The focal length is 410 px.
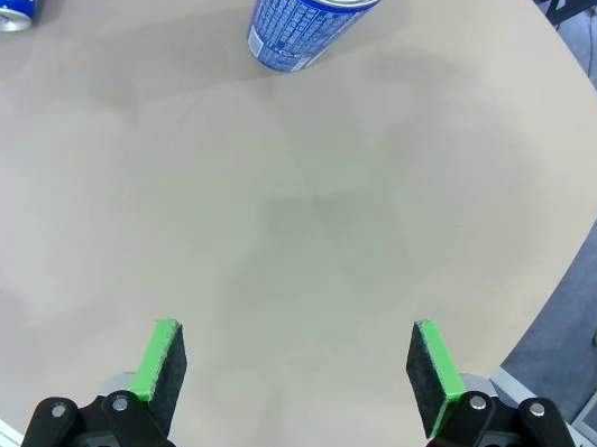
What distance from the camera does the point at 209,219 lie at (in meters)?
0.272

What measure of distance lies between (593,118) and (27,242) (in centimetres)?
51.4

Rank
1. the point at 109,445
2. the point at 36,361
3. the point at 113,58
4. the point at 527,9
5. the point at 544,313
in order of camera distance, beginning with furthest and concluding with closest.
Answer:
the point at 544,313 > the point at 527,9 > the point at 36,361 > the point at 113,58 > the point at 109,445

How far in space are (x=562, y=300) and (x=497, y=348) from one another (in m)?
1.422

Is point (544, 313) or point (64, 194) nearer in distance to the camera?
point (64, 194)

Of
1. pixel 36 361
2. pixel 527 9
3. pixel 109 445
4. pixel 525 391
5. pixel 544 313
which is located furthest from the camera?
pixel 544 313

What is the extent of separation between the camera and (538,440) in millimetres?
71

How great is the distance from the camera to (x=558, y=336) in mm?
1444

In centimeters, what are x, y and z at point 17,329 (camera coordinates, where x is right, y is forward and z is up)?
(-22.1, 25.5, -8.2)

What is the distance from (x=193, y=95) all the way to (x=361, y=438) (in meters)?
0.316

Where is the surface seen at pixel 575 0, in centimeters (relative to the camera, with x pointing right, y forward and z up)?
(79.9, 84.7, 65.5)

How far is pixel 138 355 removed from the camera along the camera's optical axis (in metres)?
0.278

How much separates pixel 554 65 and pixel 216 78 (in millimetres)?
302

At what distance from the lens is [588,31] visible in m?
1.240

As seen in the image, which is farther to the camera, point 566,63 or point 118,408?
point 566,63

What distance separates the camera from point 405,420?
1.094ft

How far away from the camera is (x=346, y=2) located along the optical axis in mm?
142

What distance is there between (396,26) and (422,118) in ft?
0.240

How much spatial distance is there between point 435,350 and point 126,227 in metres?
0.222

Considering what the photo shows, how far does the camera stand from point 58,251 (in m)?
0.254

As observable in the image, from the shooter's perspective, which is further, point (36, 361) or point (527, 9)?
point (527, 9)

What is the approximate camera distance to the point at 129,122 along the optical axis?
25.0 centimetres

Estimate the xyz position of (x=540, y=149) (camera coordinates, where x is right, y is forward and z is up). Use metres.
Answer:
(0.216, 0.314, 0.067)
